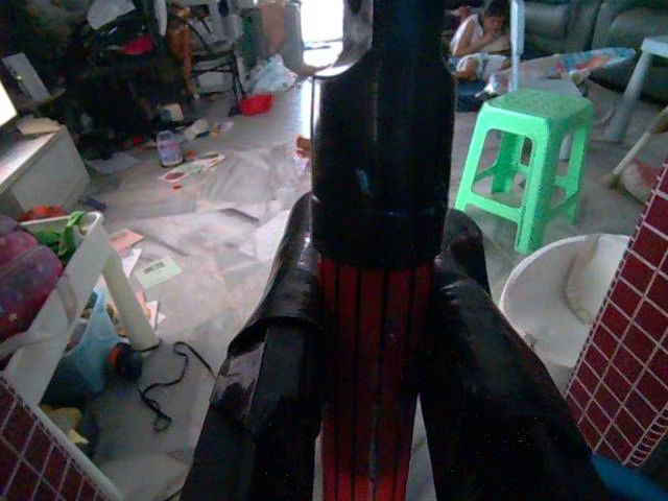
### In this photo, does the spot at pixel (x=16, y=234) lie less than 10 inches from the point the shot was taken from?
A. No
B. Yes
A.

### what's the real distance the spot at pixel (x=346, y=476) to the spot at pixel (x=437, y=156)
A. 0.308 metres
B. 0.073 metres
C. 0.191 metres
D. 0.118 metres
B.

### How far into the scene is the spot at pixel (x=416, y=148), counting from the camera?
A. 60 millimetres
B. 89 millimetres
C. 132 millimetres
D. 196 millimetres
A.

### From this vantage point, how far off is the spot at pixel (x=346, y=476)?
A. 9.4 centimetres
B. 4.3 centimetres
A.

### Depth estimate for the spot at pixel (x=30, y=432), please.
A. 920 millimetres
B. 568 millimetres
B.

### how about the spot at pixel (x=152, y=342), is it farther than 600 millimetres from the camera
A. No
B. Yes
B.

